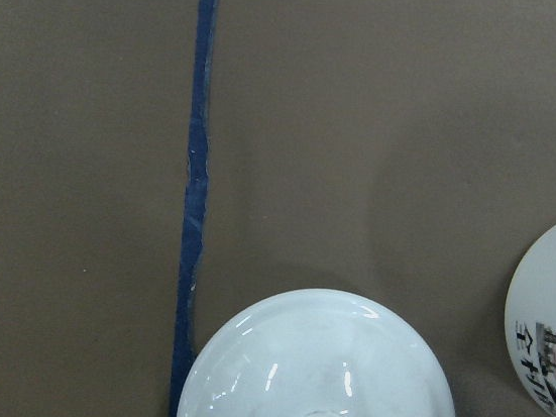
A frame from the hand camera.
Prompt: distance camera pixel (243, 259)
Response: roughly 0.204 m

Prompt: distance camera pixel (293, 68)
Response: roughly 0.208 m

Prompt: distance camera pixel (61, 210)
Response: roughly 0.205 m

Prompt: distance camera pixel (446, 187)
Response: roughly 0.206 m

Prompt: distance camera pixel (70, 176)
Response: roughly 0.206 m

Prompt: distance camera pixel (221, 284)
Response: roughly 0.203 m

